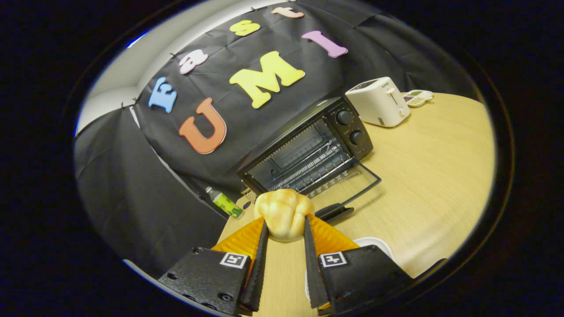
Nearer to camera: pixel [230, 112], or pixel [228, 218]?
pixel [230, 112]
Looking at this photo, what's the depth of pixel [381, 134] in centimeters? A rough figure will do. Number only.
40
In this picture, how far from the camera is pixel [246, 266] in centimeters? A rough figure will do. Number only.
6
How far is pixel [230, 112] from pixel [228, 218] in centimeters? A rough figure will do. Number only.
79
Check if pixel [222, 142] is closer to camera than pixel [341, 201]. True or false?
False.
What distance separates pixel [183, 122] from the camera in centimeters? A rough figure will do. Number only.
72
